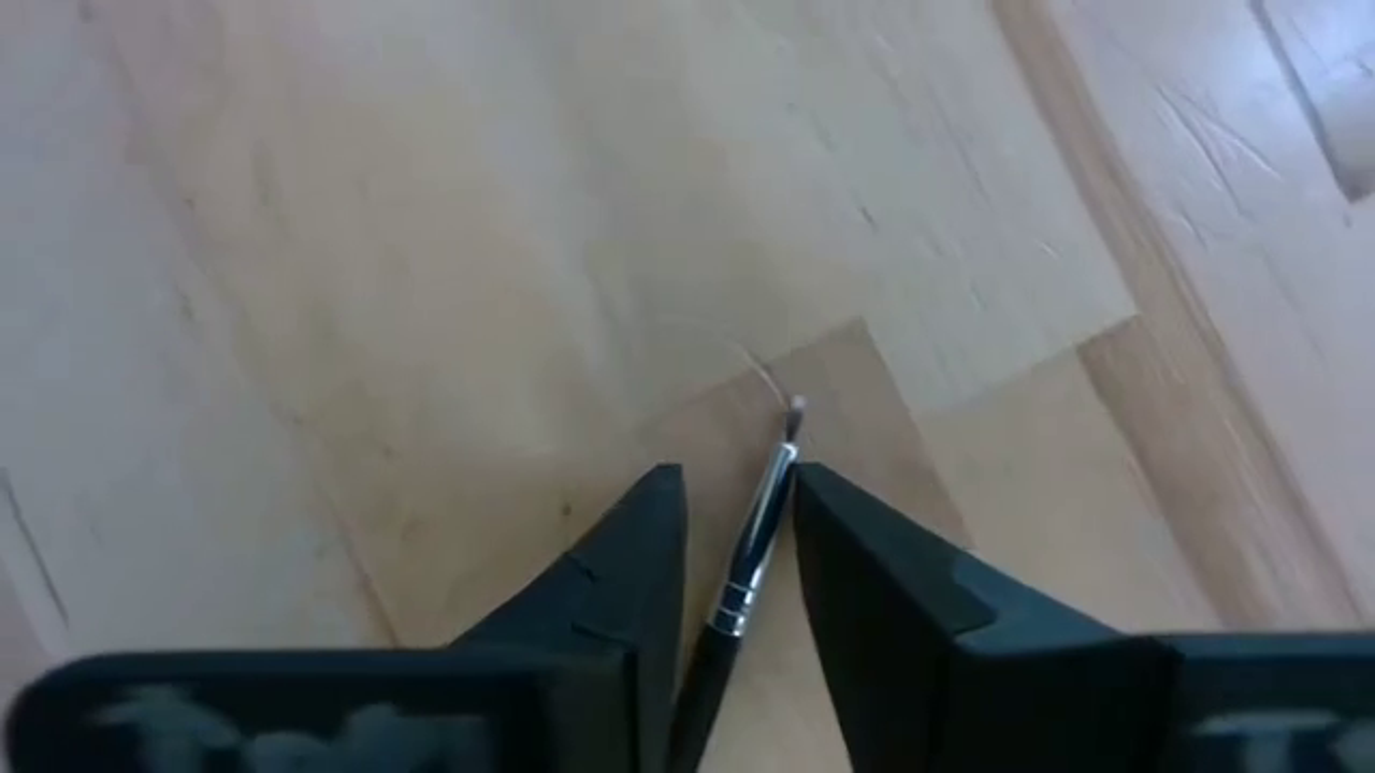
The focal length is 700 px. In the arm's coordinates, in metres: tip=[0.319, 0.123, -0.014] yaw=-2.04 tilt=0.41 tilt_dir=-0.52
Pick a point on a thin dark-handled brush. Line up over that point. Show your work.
Thin dark-handled brush: pixel (755, 527)
Where the gripper would land: (751, 497)
Offset right in the picture ≈ 0.000 m
Offset up in the picture ≈ -0.004 m
Picture right, in the arm's axes = (cos(yaw), sin(yaw)) = (cos(-2.04), sin(-2.04)) = (-0.452, -0.892)
Picture up, in the arm's axes = (-sin(yaw), cos(yaw)) = (0.892, -0.452)
Move = offset right × picture right + offset up × picture up = 0.000 × (-0.452, -0.892) + (-0.004) × (0.892, -0.452) = (-0.004, 0.002) m
Goal = tip + move = (0.319, 0.123) + (-0.004, 0.002) = (0.315, 0.125) m
Distance to move = √((-0.004)² + 0.002²) = 0.004 m
Already lined up (within 0.02 m)? 0.004 < 0.02, so yes
